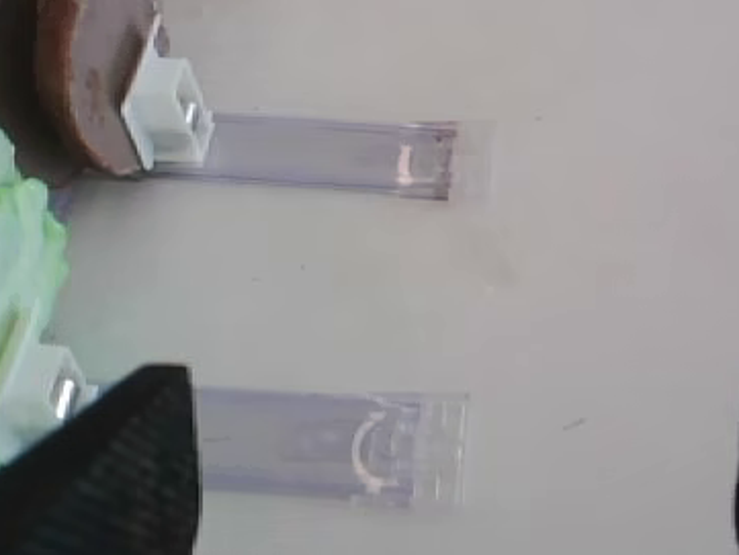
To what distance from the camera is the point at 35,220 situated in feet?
0.86

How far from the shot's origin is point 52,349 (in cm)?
27.4

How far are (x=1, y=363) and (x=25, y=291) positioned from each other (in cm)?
1.9

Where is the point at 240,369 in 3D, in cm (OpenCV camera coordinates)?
(-3.9, 2.8, 31.4)

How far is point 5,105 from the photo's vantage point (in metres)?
0.30

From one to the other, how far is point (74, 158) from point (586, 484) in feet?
0.61

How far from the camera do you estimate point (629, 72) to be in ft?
1.25

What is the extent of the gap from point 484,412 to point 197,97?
145 mm

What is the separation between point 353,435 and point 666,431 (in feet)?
0.31

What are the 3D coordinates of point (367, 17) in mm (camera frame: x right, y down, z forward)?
(-1, -106, 404)

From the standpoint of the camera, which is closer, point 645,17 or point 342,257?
point 342,257

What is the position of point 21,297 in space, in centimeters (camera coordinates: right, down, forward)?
(-8.6, 0.5, 26.3)

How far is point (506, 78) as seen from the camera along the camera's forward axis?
0.38 metres

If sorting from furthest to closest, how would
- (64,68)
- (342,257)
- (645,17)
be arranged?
(645,17), (342,257), (64,68)

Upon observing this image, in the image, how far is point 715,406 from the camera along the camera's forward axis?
30.1 centimetres

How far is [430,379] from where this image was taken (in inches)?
12.17

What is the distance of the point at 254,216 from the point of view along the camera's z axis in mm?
348

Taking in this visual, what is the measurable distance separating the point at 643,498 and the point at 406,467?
69 millimetres

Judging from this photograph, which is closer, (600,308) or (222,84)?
(600,308)

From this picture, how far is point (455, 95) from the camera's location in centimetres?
37.7

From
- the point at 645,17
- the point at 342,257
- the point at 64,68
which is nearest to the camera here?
the point at 64,68

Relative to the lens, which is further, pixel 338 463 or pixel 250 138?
pixel 250 138

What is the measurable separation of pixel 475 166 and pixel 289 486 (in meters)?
0.13
